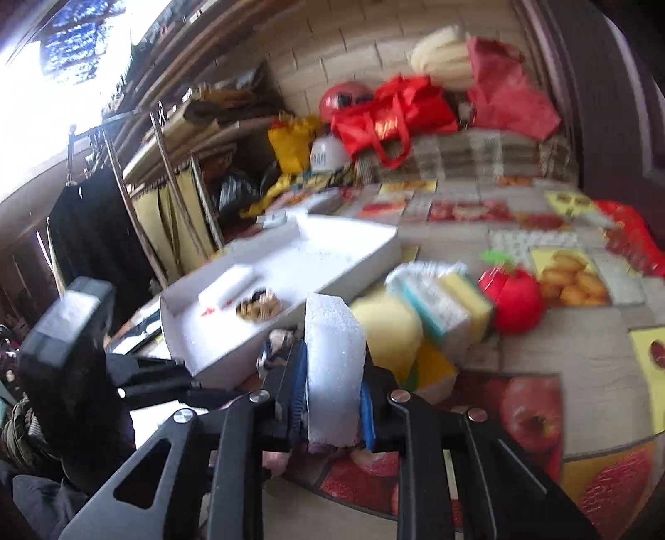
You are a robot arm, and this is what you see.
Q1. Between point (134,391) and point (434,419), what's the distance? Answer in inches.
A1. 7.2 inches

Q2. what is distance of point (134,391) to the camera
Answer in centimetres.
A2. 12.8 centimetres

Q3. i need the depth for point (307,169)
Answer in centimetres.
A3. 103.4 centimetres

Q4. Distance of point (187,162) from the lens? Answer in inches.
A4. 40.2 inches

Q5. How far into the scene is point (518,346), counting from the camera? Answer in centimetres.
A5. 16.9 centimetres

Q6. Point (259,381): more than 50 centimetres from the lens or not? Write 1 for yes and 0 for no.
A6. 0

